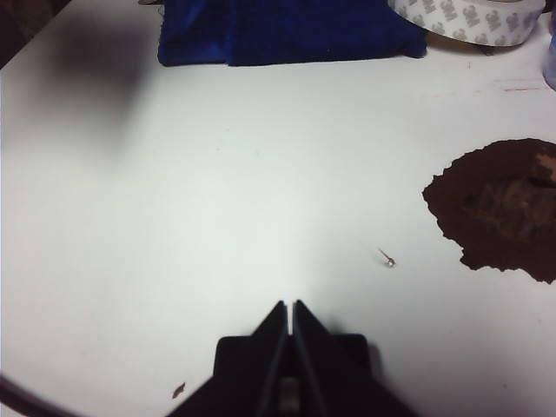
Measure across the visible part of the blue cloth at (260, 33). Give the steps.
True span ≈ 21.0 cm
Opposite edges: (162, 33), (424, 33)
Apparent span = 424 − 162 = 262 px
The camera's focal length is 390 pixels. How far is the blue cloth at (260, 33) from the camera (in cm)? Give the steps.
Depth = focal length × true span ÷ apparent span = 390 × 21.0 ÷ 262 = 31.3 cm
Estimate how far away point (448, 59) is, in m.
0.30
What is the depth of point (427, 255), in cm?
17.8
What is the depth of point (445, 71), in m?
0.28
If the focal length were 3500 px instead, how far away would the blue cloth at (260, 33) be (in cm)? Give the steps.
Depth = focal length × true span ÷ apparent span = 3500 × 21.0 ÷ 262 = 280.5 cm
